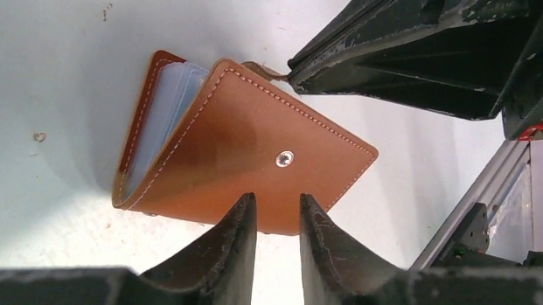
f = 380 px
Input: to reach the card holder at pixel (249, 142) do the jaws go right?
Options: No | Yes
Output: No
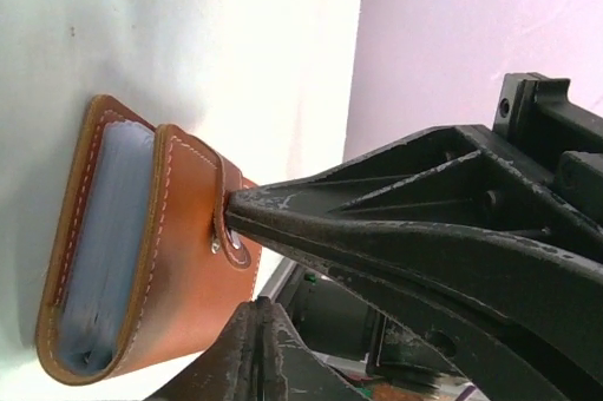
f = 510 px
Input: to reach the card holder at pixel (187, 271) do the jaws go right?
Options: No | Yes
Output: No
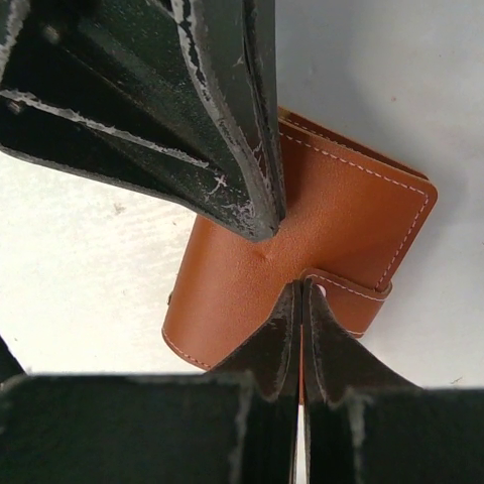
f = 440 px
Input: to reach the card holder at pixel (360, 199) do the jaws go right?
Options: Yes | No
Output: Yes
